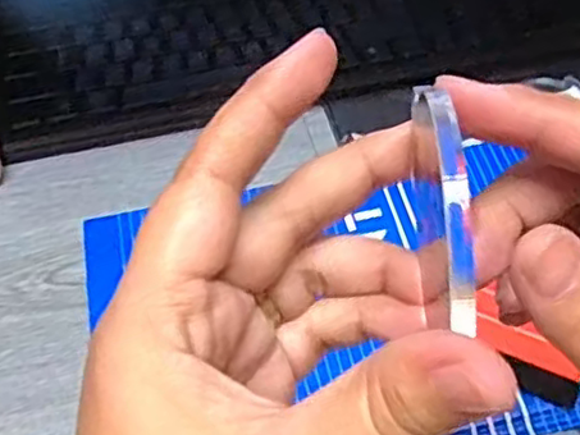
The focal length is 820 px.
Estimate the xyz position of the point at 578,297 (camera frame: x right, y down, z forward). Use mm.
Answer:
(60, 17, 171)

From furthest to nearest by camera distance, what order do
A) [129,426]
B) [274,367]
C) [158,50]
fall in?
[158,50] > [274,367] > [129,426]

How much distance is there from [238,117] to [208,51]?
0.388 metres

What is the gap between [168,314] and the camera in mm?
175

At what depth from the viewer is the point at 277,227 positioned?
0.202 metres

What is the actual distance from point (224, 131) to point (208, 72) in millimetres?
381

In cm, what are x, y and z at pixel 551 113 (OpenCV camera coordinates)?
(5.7, -2.3, 17.6)

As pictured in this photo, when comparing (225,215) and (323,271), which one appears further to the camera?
(323,271)

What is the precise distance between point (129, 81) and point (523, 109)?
39.4 cm

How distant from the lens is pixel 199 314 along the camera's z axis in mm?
179

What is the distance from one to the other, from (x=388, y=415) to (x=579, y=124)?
7.5 cm

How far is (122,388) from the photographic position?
0.174m

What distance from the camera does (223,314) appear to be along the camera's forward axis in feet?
0.607

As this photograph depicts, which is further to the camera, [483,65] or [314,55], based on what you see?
[483,65]

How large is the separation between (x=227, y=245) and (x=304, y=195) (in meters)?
0.030

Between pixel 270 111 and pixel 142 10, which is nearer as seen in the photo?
pixel 270 111

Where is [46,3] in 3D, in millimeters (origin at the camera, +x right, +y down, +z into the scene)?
(-168, -148, 564)

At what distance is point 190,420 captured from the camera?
17.0 cm

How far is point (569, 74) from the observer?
1.867 ft

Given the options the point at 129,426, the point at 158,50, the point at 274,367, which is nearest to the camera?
the point at 129,426

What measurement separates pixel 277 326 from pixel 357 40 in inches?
15.51

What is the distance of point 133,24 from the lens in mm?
560

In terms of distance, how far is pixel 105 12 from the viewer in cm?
57.4
